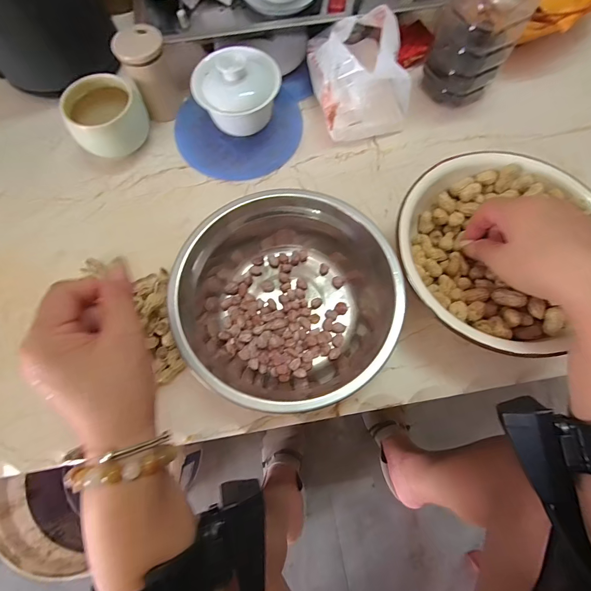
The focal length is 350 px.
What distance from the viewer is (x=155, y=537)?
201 mm

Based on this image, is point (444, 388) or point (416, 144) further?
point (416, 144)

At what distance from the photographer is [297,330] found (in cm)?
33.3

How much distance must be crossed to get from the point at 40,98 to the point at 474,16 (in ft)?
1.742

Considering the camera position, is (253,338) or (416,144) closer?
(253,338)

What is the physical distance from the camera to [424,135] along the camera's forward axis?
0.421 metres

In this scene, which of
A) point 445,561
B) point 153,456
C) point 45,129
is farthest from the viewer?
point 445,561

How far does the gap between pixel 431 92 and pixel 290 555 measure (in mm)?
802

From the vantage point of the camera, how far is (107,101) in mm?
385

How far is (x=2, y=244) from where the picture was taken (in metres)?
0.378

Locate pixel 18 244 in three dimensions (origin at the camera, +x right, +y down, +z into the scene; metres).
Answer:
(-0.302, -0.056, 0.377)

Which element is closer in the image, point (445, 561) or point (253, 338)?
point (253, 338)

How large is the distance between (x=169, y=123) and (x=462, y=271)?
1.252 ft

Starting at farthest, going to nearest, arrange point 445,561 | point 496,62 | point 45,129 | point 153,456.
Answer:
point 445,561 → point 45,129 → point 496,62 → point 153,456

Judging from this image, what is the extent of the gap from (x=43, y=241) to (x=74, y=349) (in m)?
0.252

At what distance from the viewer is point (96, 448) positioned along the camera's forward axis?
19.6 cm

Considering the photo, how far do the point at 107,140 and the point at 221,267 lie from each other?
0.618 ft

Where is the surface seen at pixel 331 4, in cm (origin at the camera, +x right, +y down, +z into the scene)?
(4.5, -36.3, 43.1)

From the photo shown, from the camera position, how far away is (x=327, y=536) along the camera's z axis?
68.0cm

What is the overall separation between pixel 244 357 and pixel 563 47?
0.588 meters

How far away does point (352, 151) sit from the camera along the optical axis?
0.415 m

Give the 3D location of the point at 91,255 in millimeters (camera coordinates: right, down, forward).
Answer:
(-217, -43, 368)

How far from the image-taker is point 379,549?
0.675 m
